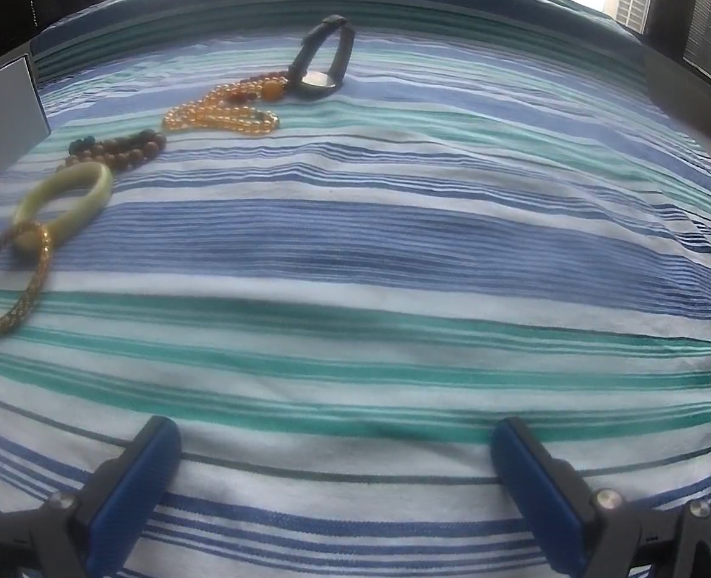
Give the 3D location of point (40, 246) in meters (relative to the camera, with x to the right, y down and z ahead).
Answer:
(-0.177, -0.027, 0.156)

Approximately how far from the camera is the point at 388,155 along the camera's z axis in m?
0.221

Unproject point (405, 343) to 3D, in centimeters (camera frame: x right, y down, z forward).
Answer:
(1.8, 2.0, 13.4)

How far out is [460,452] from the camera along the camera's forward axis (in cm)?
10.8

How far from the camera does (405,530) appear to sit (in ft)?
0.300

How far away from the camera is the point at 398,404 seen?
4.67 inches

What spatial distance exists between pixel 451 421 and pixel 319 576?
0.064 metres

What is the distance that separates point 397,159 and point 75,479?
8.97 inches

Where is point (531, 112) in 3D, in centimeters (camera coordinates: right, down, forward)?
(17.0, -17.0, 30.5)

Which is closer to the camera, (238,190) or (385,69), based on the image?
(238,190)

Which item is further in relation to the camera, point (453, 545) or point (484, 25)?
point (484, 25)

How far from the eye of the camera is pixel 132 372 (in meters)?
0.119

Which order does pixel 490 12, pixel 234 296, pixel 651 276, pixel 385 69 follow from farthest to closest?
1. pixel 490 12
2. pixel 385 69
3. pixel 651 276
4. pixel 234 296

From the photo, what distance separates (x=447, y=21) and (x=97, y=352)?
0.656 m

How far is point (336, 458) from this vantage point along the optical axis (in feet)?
0.346

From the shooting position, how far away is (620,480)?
0.322 feet

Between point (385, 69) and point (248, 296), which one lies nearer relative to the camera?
point (248, 296)

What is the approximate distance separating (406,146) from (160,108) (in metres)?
0.230

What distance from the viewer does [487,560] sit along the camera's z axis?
8.4 centimetres

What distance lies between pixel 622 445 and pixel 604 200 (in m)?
0.174

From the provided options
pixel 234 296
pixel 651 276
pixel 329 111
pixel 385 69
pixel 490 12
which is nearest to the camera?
pixel 234 296

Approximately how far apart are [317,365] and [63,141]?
336 millimetres

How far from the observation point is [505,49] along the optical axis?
49.5 cm
